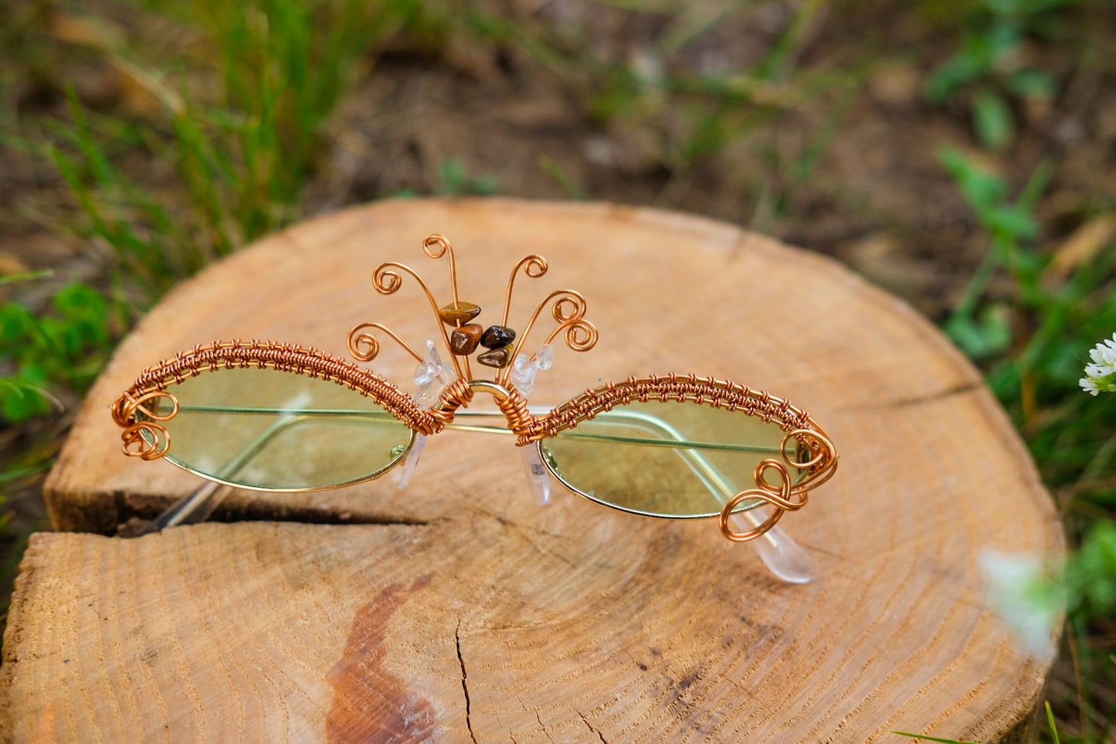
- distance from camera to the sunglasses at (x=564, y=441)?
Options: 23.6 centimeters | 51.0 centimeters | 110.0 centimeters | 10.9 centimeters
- 23.6 centimeters
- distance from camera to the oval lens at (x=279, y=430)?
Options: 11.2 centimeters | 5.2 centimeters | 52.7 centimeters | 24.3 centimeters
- 24.3 centimeters
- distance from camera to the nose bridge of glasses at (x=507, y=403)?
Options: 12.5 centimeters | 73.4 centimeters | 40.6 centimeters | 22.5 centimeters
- 22.5 centimeters
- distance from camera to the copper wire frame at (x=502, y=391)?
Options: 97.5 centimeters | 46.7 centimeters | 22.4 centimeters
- 22.4 centimeters
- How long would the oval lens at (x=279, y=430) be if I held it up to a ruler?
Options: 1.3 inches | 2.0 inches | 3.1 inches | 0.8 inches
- 2.0 inches
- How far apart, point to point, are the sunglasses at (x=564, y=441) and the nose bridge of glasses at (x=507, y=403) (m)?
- 0.017 meters
